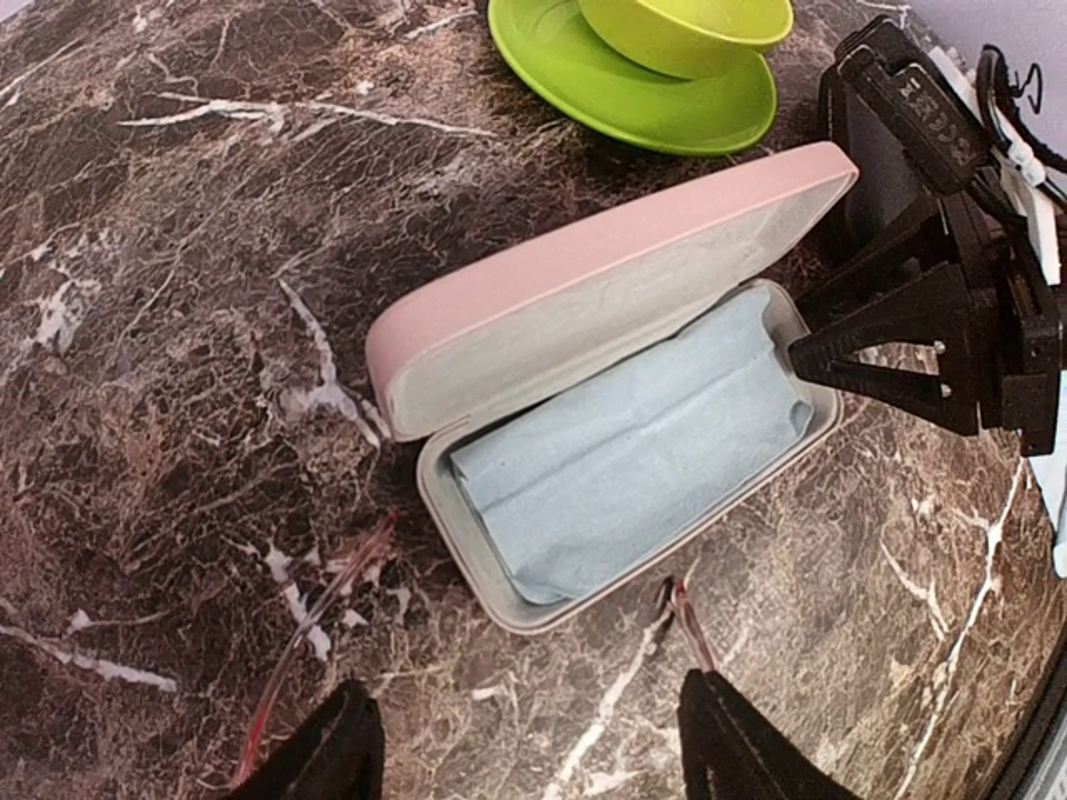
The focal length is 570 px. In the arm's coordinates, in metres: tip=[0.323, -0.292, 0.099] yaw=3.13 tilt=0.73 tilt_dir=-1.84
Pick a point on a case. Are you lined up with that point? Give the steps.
Case: pixel (505, 332)
Where the gripper would land, going straight down: (471, 645)
Gap right in the image ≈ -0.002 m
Gap up in the image ≈ 0.076 m
Image right, in the arm's axes = (cos(yaw), sin(yaw)) = (cos(3.13), sin(3.13)) = (-1.000, 0.012)
Image up, in the arm's axes = (-sin(yaw), cos(yaw)) = (-0.012, -1.000)
Move = gap right × image right + gap up × image up = -0.002 × (-1.000, 0.012) + 0.076 × (-0.012, -1.000) = (0.001, -0.076) m
Target = tip + move = (0.323, -0.292) + (0.001, -0.076) = (0.324, -0.368) m
Length of the move = √(0.001² + (-0.076)²) = 0.076 m
Lined up (within 0.02 m)? 0.076 ≥ 0.02, so no
